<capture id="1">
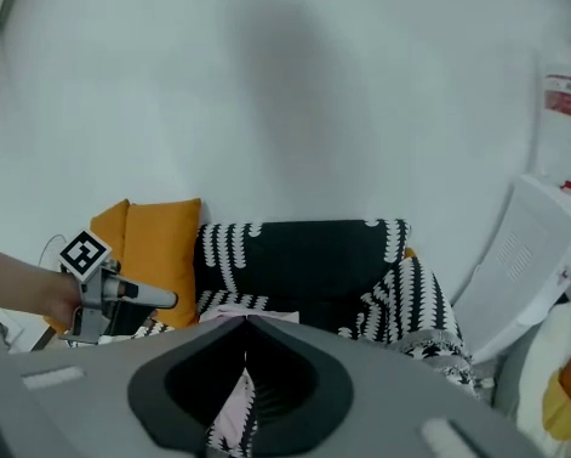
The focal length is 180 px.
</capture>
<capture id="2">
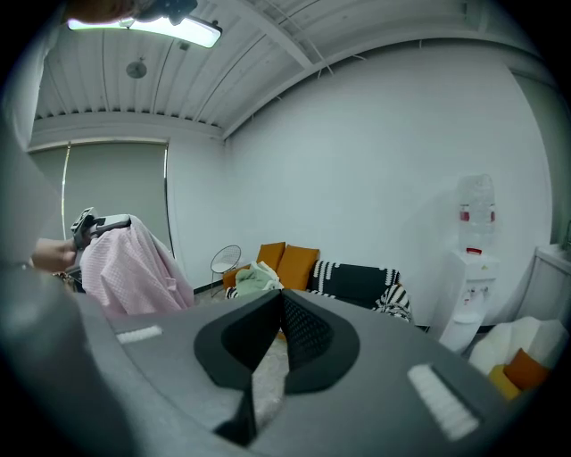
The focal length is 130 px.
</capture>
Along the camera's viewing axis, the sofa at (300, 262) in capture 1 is 663mm out.
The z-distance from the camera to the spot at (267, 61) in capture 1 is 386mm.
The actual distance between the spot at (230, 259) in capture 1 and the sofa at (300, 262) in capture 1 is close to 272mm.
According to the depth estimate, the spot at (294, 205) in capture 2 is 1595mm from the camera.
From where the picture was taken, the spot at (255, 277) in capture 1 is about 705mm away.
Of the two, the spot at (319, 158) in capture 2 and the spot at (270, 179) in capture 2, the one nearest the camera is the spot at (319, 158) in capture 2.
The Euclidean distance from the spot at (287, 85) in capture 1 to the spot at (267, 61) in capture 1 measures 86mm.
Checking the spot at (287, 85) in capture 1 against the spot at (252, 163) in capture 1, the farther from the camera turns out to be the spot at (252, 163) in capture 1.
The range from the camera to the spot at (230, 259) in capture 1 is 690mm.
